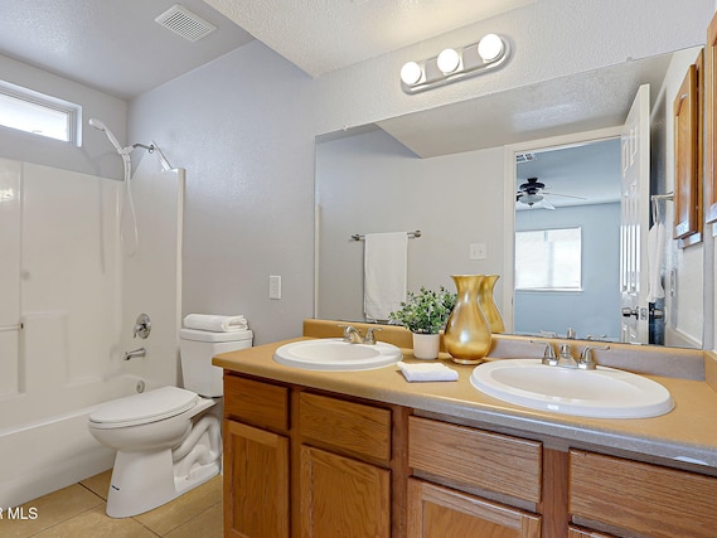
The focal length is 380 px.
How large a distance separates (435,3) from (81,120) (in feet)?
8.23

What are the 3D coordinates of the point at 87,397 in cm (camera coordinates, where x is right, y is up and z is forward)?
(-178, -84, 246)

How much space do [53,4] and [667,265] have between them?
2791 mm

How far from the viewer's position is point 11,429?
6.59ft

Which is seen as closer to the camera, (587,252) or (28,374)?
(587,252)

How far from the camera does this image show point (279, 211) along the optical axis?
2015 mm

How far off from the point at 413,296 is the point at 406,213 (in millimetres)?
363

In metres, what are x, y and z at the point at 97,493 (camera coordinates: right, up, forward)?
(-1.41, -1.21, 2.02)

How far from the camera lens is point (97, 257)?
2.61m

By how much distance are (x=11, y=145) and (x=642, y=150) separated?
3219mm

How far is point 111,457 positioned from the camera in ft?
7.52

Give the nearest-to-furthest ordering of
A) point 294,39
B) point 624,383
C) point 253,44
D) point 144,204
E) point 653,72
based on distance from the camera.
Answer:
point 624,383
point 653,72
point 294,39
point 253,44
point 144,204

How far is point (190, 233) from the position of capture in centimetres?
241

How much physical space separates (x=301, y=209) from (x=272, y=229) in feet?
0.75

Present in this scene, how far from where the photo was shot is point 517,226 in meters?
1.43

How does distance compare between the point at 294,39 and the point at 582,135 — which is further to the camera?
the point at 294,39

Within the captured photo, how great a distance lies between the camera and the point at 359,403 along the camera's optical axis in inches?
43.3

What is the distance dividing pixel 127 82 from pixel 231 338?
194cm

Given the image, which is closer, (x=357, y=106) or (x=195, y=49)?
(x=357, y=106)

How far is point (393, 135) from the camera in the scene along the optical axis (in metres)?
1.68

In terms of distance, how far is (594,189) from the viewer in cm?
131

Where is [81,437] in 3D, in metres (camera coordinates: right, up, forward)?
(-1.64, -1.00, 2.22)

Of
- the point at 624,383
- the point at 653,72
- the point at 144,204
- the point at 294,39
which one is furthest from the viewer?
the point at 144,204
